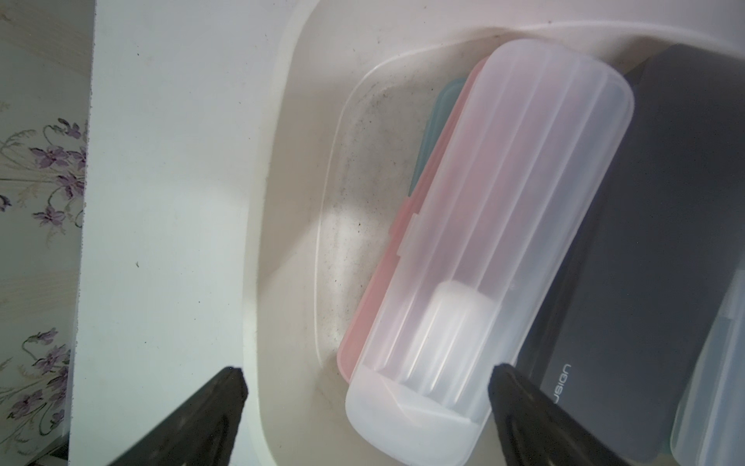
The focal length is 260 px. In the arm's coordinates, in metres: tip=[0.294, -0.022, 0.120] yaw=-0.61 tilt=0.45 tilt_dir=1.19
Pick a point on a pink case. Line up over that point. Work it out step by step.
Pink case: pixel (363, 332)
Spot straight below the gripper: (379, 324)
Offset right in the image ≈ -0.010 m
Offset up in the image ≈ -0.007 m
Image right, in the arm's axes = (cos(yaw), sin(yaw)) = (cos(-0.61), sin(-0.61)) = (0.820, -0.573)
Image up, in the arm's axes = (-sin(yaw), cos(yaw)) = (0.573, 0.820)
Move = offset right × image right + offset up × image up = -0.010 × (0.820, -0.573) + (-0.007) × (0.573, 0.820) = (-0.012, 0.000) m
New position = tip + move = (0.294, -0.022) + (-0.012, 0.000) = (0.282, -0.022) m
Length of the move = √((-0.012)² + 0.000²) = 0.012 m
Lined up before moving (within 0.02 m)? 0.012 < 0.02, so yes
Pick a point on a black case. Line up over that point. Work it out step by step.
Black case: pixel (644, 242)
Spot straight below the gripper: (379, 324)
Offset right in the image ≈ 0.138 m
Offset up in the image ≈ 0.043 m
Image right, in the arm's axes = (cos(yaw), sin(yaw)) = (cos(-0.61), sin(-0.61)) = (0.820, -0.573)
Image up, in the arm's axes = (-sin(yaw), cos(yaw)) = (0.573, 0.820)
Move = offset right × image right + offset up × image up = 0.138 × (0.820, -0.573) + 0.043 × (0.573, 0.820) = (0.138, -0.044) m
New position = tip + move = (0.294, -0.022) + (0.138, -0.044) = (0.432, -0.066) m
Length of the move = √(0.138² + (-0.044)²) = 0.145 m
Lined up before moving (within 0.02 m)? 0.145 ≥ 0.02, so no
